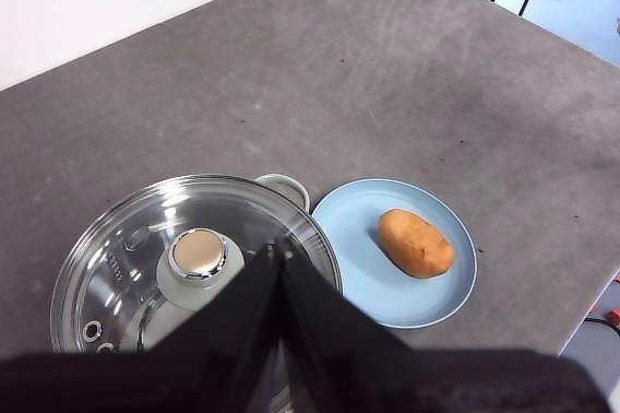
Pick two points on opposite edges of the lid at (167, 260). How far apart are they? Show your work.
Real size ~ 23.4 cm
Edges: (53, 295), (309, 217)
Apparent size = sqrt((309 - 53)**2 + (295 - 217)**2) = 268 px
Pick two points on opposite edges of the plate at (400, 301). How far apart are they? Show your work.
Real size ~ 19.5 cm
Edges: (373, 179), (430, 324)
Apparent size = sqrt((430 - 373)**2 + (324 - 179)**2) = 156 px
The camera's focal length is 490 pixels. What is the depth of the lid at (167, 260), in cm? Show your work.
Depth = focal length * real size / apparent size = 490 * 23.4 / 268 = 42.8 cm
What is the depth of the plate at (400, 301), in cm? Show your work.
Depth = focal length * real size / apparent size = 490 * 19.5 / 156 = 61.2 cm
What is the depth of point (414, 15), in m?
0.965
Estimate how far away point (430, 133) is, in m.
0.754
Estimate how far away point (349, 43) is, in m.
0.897
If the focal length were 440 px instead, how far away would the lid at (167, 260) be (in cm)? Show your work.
Depth = focal length * real size / apparent size = 440 * 23.4 / 268 = 38.4 cm
